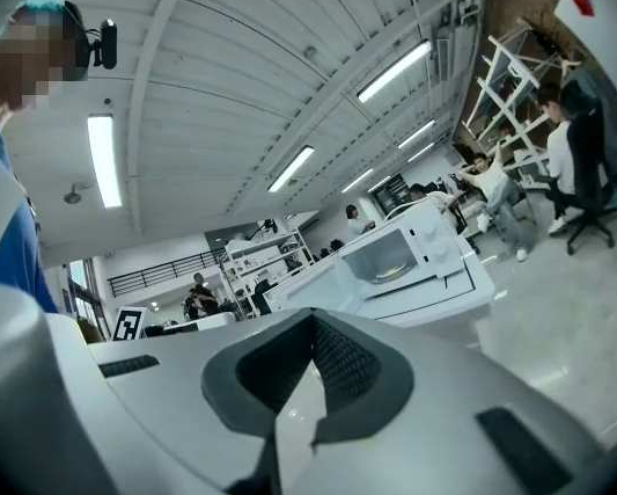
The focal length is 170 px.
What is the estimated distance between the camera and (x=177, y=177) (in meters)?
2.078

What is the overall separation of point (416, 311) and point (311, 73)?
8.003ft

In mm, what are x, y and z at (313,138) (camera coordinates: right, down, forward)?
(79, -1935, 2754)

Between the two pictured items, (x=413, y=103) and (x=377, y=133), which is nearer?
(x=413, y=103)

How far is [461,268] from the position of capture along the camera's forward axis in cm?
44.0

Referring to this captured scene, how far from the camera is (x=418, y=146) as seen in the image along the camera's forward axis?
151.58 inches

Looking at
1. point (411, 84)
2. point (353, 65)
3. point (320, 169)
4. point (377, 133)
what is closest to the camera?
point (353, 65)

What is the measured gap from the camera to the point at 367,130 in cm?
318.7

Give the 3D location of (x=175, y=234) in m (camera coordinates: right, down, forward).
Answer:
(-2.738, -0.199, 3.102)

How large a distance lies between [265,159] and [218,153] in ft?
2.684

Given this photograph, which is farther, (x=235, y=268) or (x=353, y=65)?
(x=235, y=268)

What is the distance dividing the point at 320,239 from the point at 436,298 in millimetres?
4515

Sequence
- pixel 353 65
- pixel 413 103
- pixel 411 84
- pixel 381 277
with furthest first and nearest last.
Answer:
pixel 413 103 > pixel 411 84 > pixel 353 65 > pixel 381 277

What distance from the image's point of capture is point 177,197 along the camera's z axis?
8.109 ft

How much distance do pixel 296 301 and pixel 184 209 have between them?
11.152ft

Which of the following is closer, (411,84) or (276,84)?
(276,84)

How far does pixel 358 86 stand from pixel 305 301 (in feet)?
9.662

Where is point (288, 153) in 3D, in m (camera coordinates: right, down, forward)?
(-0.360, -1.672, 2.842)

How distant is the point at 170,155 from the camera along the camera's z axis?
5.491 feet

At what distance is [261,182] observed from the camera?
298.3 cm

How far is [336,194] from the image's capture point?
4.659 m

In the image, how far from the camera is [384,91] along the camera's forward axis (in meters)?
2.140

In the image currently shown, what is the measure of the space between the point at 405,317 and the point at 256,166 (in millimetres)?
3092
